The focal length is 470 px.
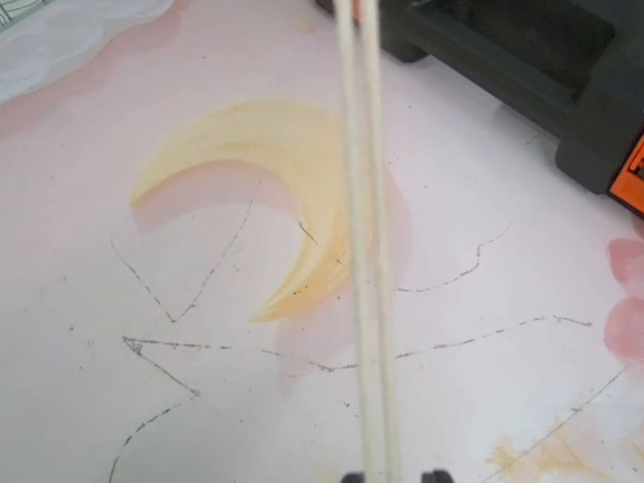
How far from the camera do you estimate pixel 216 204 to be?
293 mm

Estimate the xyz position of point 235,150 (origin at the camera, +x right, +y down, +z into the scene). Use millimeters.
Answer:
(-51, -55, 312)

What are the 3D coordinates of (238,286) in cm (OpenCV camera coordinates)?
(-4.2, 2.2, 26.4)

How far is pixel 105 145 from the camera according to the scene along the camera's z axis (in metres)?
0.328

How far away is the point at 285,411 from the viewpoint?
0.228 meters

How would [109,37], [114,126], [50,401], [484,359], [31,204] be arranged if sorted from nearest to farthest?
[484,359] → [50,401] → [31,204] → [114,126] → [109,37]

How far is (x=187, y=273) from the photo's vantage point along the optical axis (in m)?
0.273

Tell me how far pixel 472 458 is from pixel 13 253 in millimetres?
267

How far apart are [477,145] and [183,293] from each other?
0.622 feet

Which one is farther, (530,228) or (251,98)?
(251,98)

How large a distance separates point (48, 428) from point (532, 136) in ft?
0.980

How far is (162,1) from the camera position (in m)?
0.398

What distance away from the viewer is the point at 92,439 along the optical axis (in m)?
0.237

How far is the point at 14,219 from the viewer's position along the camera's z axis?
1.009 ft

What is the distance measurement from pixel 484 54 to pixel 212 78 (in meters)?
0.191

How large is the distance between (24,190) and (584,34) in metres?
0.339

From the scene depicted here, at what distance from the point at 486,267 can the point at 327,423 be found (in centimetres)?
11.0

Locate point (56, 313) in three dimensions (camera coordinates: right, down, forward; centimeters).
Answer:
(-13.4, 3.5, 27.2)

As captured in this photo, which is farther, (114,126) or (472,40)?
(114,126)

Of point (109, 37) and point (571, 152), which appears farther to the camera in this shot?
point (109, 37)

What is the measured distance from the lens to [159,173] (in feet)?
1.021

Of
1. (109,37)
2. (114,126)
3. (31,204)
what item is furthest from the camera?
(109,37)

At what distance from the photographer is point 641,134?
0.206 m
